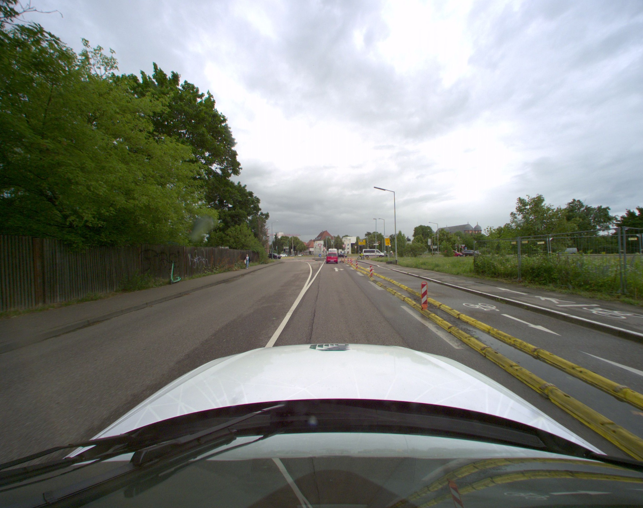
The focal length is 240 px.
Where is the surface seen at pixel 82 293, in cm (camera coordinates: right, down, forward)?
(-824, 138, 814)

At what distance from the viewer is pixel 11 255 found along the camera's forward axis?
633 centimetres

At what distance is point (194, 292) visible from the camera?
10.6 metres

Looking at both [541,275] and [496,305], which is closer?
[496,305]

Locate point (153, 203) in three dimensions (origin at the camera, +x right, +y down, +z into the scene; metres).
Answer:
(-5.90, -1.68, 8.25)

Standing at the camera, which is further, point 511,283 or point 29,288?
point 511,283

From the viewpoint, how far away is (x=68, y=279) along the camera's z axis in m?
7.77

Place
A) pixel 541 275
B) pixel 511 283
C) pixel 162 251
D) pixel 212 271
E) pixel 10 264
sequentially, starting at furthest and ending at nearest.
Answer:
pixel 212 271, pixel 162 251, pixel 511 283, pixel 541 275, pixel 10 264

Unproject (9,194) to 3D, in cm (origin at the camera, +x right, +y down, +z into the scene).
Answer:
(-1182, -213, 897)

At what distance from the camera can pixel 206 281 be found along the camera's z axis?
14064 mm

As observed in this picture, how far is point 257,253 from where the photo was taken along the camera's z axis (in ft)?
119

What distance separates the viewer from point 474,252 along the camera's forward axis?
44.8 ft

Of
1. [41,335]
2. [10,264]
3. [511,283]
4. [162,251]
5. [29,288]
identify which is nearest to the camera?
[41,335]

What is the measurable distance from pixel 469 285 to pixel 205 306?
33.5 feet

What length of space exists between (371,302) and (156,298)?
290 inches

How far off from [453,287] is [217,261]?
17584 mm

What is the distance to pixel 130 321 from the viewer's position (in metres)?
5.86

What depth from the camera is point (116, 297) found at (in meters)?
8.77

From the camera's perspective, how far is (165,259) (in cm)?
1308

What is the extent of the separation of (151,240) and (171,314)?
7.36 meters

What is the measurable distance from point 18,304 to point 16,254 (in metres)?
1.33

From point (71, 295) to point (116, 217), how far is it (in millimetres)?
3096
